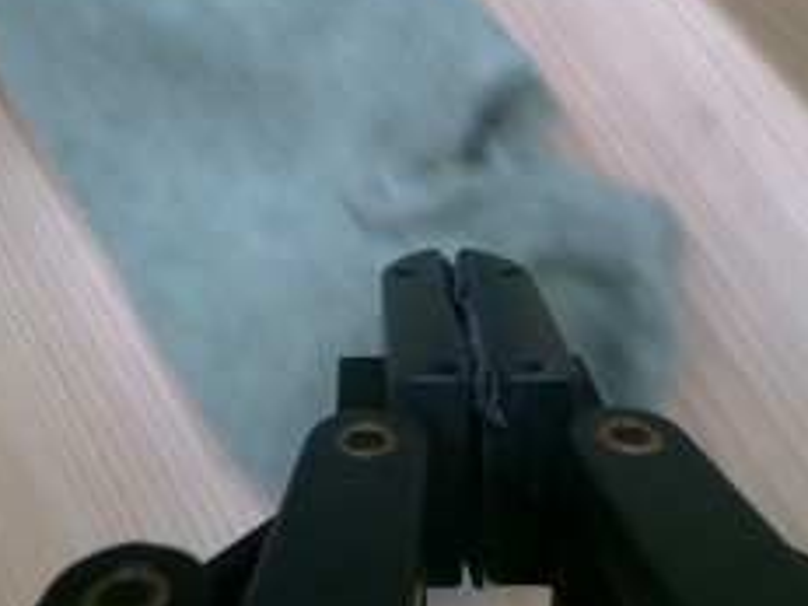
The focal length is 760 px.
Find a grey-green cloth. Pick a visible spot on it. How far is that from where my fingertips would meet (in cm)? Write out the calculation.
Where the fingertips would meet: at (443, 303), depth ≈ 11.2 cm
Grey-green cloth: at (285, 103), depth ≈ 14.6 cm
Forward = object depth - fingertip depth = 14.6 - 11.2 = 3.4 cm
Right of the fingertips ≈ -2.8 cm
Down from the fingertips ≈ -3.6 cm
Distance = sqrt(forward^2 + right^2 + down^2) = sqrt(3.4^2 + (-2.8)^2 + (-3.6)^2) = 5.7 cm
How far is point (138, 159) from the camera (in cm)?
14.8
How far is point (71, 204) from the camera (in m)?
0.148
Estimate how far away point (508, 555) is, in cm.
6.8
